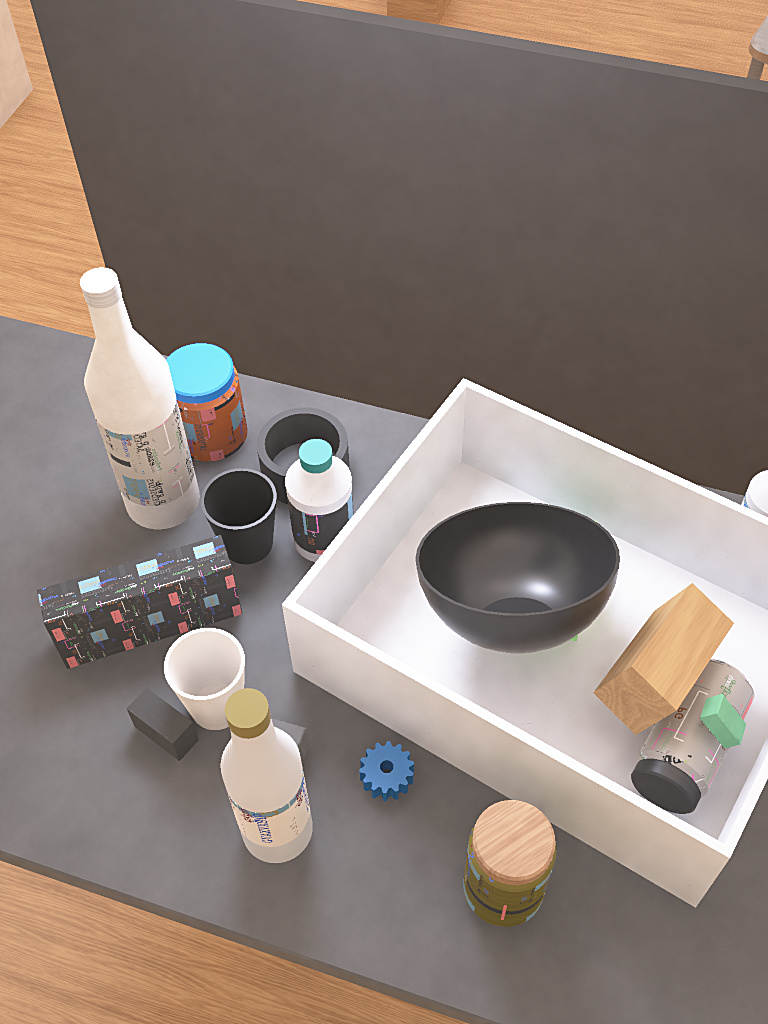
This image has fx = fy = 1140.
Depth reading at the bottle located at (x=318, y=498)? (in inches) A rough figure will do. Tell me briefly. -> That's 41 inches.
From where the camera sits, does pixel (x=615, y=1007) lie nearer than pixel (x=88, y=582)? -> yes
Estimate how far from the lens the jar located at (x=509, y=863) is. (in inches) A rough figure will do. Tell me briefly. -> Around 33 inches.
